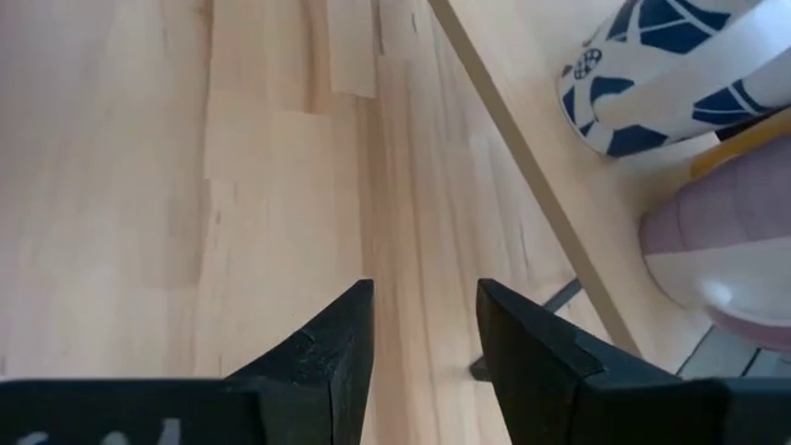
Operator: What translation, in cm, carries the fingertip point onto the mug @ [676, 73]? Express it along the camera axes: x right, y down, z forward.
Robot: [10.8, -8.2, 5.6]
Operator: Describe the handle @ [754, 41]'s position with the gripper's fingertips as the reference point: three values x, y, z in cm, camera axes x right, y down, z forward.
Robot: [11.1, -8.1, 2.4]
